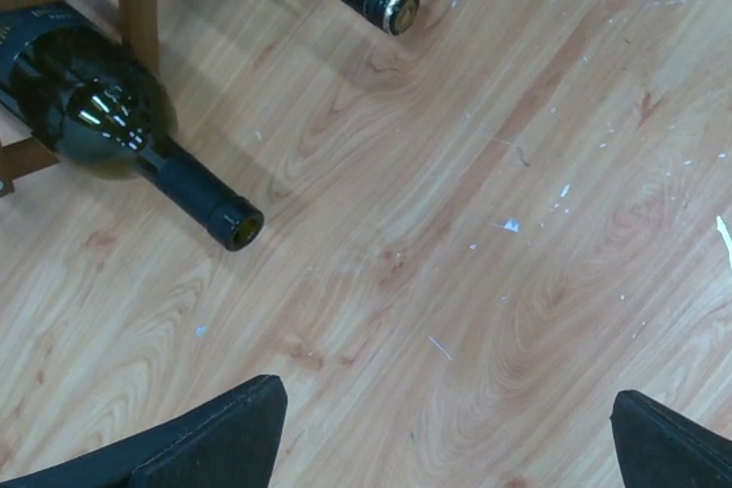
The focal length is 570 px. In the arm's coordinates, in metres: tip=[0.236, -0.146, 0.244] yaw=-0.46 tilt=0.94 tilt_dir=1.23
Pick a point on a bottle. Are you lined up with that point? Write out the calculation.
Bottle: pixel (67, 79)
Where the gripper would land if lowered vertically: (507, 369)
Gap right in the image: about -0.235 m
Gap up in the image: about 0.157 m
Image right, in the arm's axes = (cos(yaw), sin(yaw)) = (cos(-0.46), sin(-0.46)) = (0.896, -0.444)
Image up, in the arm's axes = (-sin(yaw), cos(yaw)) = (0.444, 0.896)
Move = gap right * image right + gap up * image up = -0.235 * (0.896, -0.444) + 0.157 * (0.444, 0.896) = (-0.141, 0.245) m
New position = tip + move = (0.236, -0.146) + (-0.141, 0.245) = (0.095, 0.099) m
Distance to move = sqrt((-0.141)^2 + 0.245^2) = 0.283 m
Lined up (within 0.02 m)? 0.283 >= 0.02, so no
